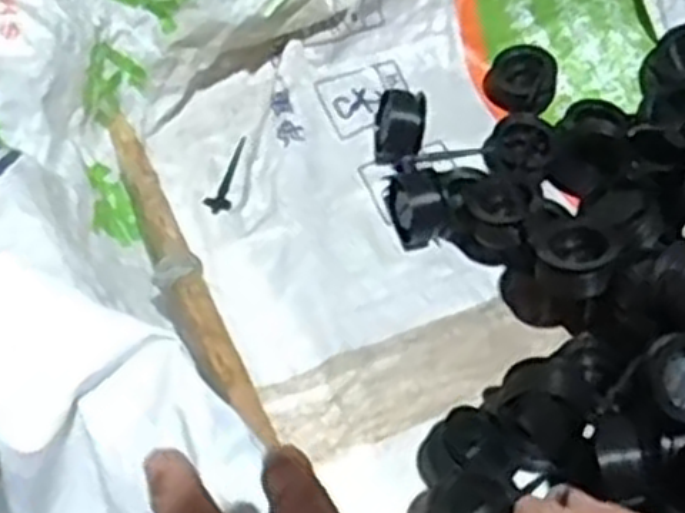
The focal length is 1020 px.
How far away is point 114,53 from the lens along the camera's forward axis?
81.6cm

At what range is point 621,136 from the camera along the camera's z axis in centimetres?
79.0

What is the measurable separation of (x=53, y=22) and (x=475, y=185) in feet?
1.10

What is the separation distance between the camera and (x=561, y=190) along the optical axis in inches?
33.04

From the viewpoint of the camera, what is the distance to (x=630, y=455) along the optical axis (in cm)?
61.2

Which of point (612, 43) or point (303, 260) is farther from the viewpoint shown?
point (612, 43)

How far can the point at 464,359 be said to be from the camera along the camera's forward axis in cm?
75.7

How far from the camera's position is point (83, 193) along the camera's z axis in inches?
28.12

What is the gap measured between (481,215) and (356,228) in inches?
4.30

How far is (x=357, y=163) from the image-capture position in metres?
0.85

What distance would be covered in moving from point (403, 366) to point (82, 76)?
319mm

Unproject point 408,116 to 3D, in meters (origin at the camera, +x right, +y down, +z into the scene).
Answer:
(0.053, -0.113, 0.815)

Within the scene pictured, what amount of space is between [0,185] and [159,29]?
0.763 ft

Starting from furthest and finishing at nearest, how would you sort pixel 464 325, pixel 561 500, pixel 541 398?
pixel 464 325 → pixel 541 398 → pixel 561 500

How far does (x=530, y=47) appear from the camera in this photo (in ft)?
2.93

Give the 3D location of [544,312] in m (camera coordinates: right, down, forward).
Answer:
(0.154, 0.043, 0.777)

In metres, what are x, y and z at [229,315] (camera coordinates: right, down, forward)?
(-0.085, 0.044, 0.780)

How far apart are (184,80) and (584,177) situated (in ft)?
1.10

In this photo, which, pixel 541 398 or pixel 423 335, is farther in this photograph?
pixel 423 335

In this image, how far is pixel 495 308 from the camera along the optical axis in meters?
0.78

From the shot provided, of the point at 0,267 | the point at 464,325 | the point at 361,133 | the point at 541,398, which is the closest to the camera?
the point at 0,267

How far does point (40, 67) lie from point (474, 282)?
35.3 centimetres
